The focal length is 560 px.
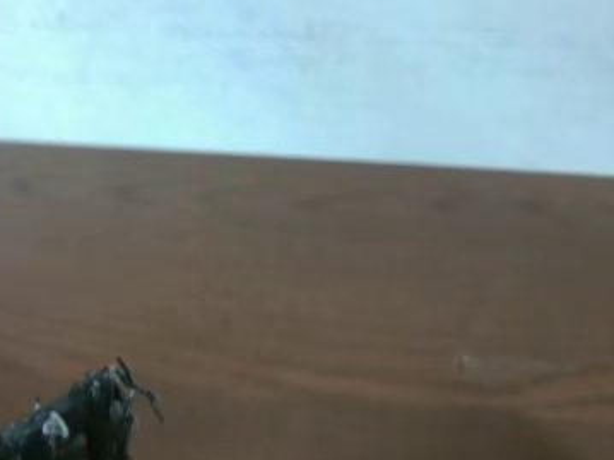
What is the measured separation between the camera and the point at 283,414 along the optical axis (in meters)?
0.342

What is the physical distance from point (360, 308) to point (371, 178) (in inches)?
8.61

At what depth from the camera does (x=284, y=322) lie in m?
0.412

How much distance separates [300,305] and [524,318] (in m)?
0.169

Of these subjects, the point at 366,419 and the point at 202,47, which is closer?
the point at 366,419

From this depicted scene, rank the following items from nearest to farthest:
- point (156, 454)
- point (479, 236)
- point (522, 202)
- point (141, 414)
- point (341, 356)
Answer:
1. point (156, 454)
2. point (141, 414)
3. point (341, 356)
4. point (479, 236)
5. point (522, 202)

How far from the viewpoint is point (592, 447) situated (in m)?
0.300

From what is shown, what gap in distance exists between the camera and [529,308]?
40.4 cm

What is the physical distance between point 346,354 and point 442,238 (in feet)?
0.552

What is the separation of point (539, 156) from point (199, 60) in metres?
0.387

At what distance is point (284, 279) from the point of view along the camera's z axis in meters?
0.457

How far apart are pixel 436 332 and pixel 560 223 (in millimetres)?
203

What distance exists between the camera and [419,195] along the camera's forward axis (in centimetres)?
56.3

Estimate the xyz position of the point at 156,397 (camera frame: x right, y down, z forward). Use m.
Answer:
(-0.091, 0.104, 0.362)

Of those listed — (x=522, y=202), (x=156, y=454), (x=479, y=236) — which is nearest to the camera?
(x=156, y=454)

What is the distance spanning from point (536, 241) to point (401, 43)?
0.803ft

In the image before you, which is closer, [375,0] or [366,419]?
[366,419]

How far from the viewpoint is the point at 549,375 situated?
34.8 cm

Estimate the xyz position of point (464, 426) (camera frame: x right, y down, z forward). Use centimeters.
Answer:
(9.4, 11.7, 32.1)

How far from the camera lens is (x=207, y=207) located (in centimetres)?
56.4

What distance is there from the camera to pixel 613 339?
1.214 feet

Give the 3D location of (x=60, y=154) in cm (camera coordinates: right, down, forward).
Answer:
(-28.0, -8.7, 68.9)
